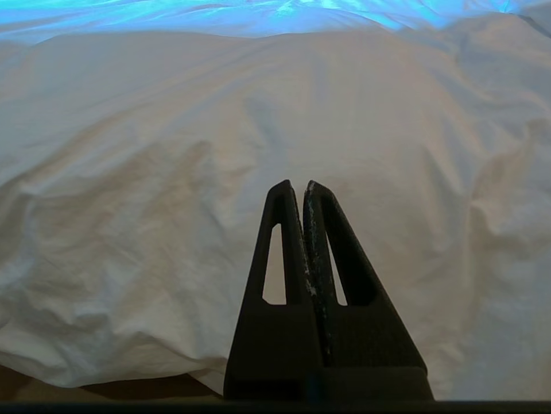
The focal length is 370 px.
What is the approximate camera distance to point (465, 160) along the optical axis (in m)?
0.333

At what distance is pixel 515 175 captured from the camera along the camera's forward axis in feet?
1.096

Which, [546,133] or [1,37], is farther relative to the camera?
[1,37]

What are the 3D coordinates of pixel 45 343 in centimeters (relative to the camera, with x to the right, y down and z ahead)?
(-26.2, 15.5, 41.6)

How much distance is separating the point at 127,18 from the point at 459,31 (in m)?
0.548

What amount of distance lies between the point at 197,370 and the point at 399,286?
222 mm

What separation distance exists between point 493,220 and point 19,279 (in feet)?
1.568

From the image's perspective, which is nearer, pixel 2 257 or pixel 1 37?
pixel 2 257

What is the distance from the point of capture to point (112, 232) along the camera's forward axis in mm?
368

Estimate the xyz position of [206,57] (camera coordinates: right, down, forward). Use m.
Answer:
(-0.090, -0.196, 0.486)

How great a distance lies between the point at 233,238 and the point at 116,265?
12.7 cm

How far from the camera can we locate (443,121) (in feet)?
1.166

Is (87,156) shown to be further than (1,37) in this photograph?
No

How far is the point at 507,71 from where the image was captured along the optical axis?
41.6cm

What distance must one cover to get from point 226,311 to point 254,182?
129 mm

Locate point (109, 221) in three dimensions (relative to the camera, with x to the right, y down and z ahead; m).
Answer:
(-0.165, 0.015, 0.367)

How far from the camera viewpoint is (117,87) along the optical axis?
0.430 metres

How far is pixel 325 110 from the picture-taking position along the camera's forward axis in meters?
0.372

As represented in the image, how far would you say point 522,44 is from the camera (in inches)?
19.72

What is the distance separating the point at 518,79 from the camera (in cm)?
39.9

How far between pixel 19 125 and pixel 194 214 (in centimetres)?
22.3
